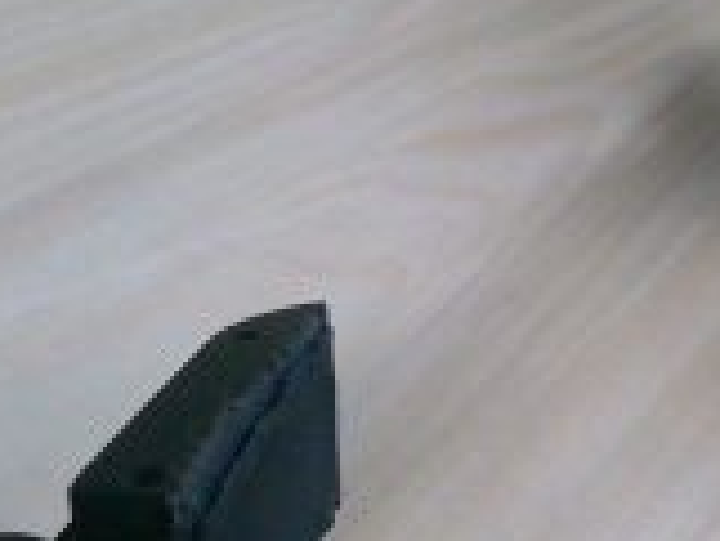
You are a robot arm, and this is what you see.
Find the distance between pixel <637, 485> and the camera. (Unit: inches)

9.0 inches

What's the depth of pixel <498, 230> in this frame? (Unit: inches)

10.2 inches

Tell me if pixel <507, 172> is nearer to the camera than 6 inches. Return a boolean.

false

